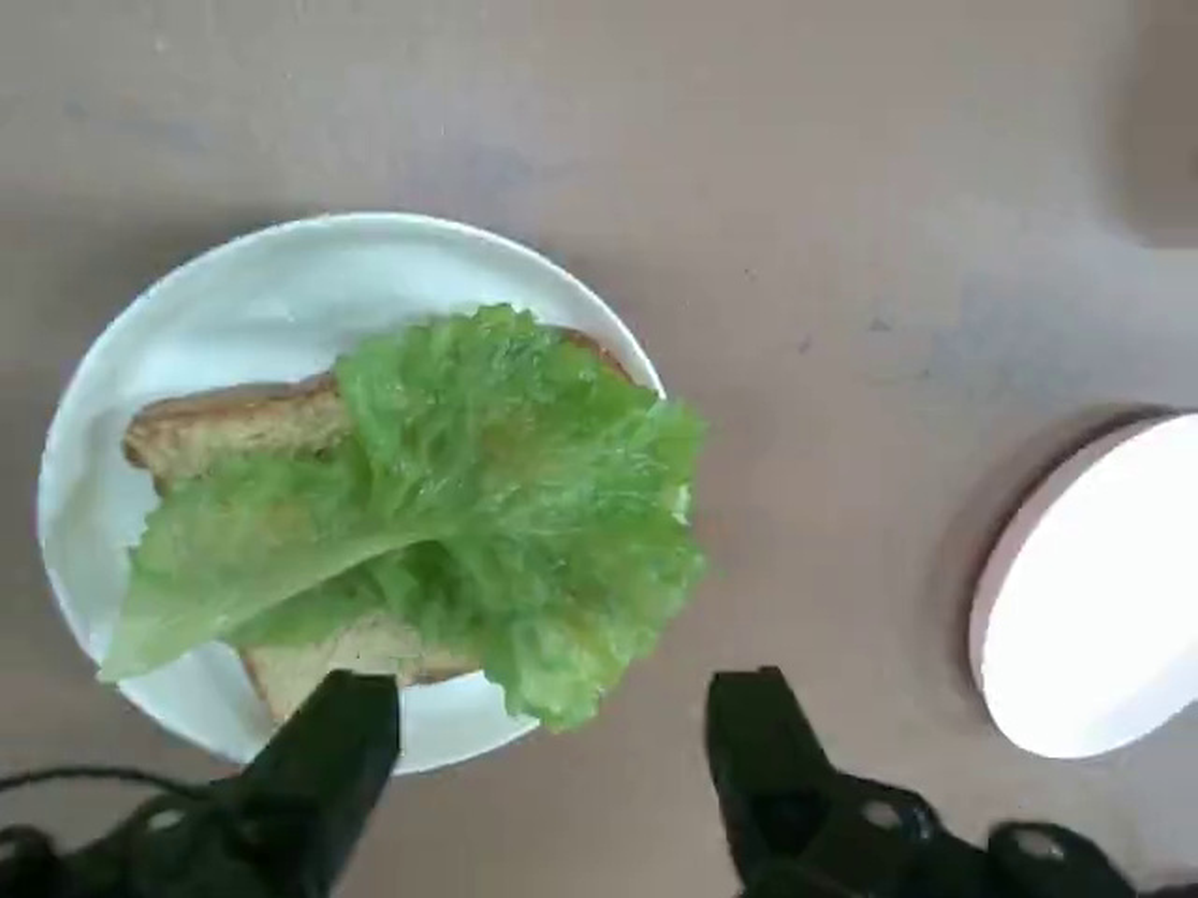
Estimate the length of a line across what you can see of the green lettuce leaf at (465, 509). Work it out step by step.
Physical span: about 14.1 cm
Edges: (196, 480), (689, 534)
Span in the image = sqrt((689 - 196)^2 + (534 - 480)^2) = 496 px
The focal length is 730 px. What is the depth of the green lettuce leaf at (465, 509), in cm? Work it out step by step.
Depth = focal length * physical span / span in the image = 730 * 14.1 / 496 = 20.8 cm
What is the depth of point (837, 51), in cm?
23.1
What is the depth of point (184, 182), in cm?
19.2
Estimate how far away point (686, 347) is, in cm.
25.0
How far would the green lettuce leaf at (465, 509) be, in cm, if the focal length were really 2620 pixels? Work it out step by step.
Depth = focal length * physical span / span in the image = 2620 * 14.1 / 496 = 74.5 cm
